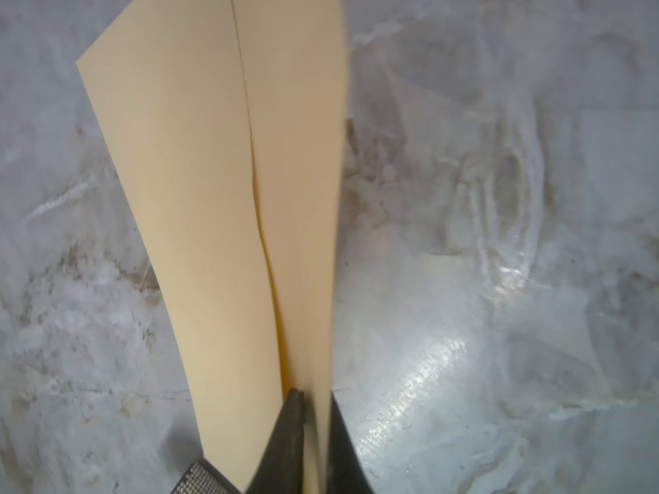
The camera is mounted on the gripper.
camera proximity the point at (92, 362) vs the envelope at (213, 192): the envelope at (213, 192)
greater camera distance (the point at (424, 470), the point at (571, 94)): the point at (424, 470)
